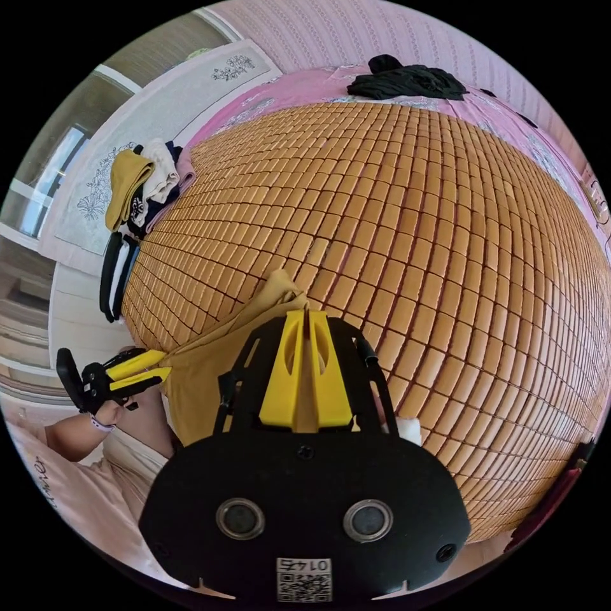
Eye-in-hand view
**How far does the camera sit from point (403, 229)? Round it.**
0.18 m

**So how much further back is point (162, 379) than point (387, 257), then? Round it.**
0.07 m

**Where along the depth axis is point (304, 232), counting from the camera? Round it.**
0.22 m

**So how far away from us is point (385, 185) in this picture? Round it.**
0.19 m

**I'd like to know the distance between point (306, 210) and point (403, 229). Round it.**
0.13 m

